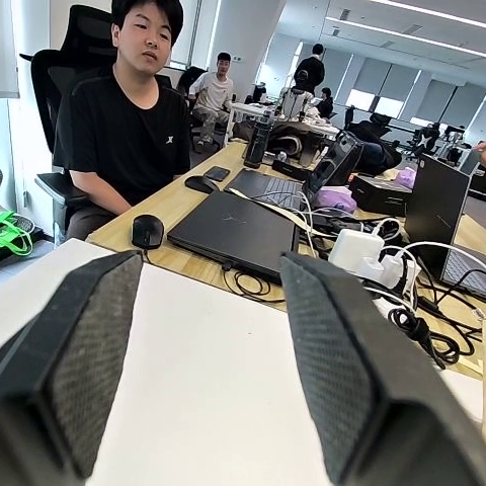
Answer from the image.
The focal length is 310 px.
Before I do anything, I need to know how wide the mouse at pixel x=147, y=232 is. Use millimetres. about 57 mm
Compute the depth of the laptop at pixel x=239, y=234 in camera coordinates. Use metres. about 0.661 m
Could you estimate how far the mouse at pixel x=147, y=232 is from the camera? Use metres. about 0.562 m
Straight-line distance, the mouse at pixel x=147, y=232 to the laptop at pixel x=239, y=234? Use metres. about 0.204 m
